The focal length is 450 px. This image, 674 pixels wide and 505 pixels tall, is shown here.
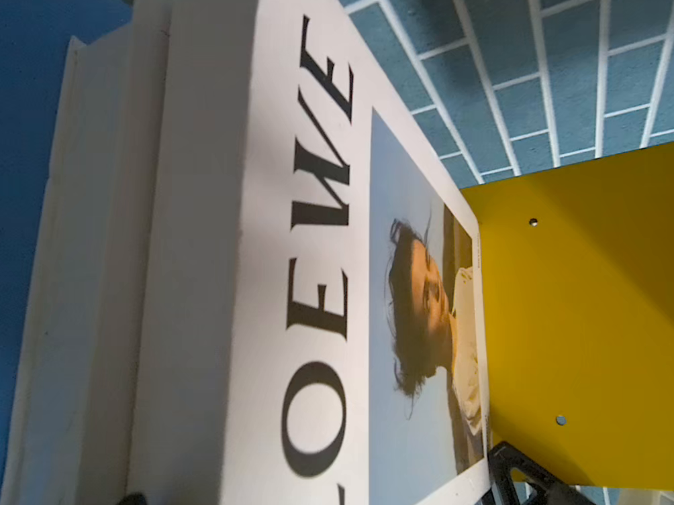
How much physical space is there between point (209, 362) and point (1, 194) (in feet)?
0.307

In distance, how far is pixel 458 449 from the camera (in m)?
0.231

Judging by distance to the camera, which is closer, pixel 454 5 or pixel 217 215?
pixel 217 215

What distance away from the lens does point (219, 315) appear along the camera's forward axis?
9.4cm

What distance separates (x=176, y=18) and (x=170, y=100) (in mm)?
27

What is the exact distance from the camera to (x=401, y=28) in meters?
0.301

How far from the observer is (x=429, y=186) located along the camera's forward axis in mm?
231

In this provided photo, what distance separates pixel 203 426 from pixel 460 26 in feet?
0.962

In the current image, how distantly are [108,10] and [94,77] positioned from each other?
0.044m

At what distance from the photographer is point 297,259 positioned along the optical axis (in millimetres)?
114

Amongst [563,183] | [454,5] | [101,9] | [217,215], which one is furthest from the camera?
[563,183]

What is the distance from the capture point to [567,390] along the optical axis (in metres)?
0.293

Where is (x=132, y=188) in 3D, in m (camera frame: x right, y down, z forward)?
(-0.052, -0.015, 0.116)

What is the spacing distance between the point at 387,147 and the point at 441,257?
3.16 inches

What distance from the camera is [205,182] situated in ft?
0.348

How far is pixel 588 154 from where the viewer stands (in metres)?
0.470

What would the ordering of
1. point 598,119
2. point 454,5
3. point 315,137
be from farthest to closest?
point 598,119, point 454,5, point 315,137

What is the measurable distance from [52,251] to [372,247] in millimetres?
102

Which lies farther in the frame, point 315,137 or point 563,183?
point 563,183

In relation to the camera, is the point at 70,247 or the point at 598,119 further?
the point at 598,119

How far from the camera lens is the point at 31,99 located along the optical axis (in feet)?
0.485

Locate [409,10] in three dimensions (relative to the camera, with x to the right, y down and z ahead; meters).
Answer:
(0.047, -0.144, 0.286)

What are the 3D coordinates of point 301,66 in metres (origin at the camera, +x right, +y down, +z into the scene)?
(-0.010, -0.048, 0.125)
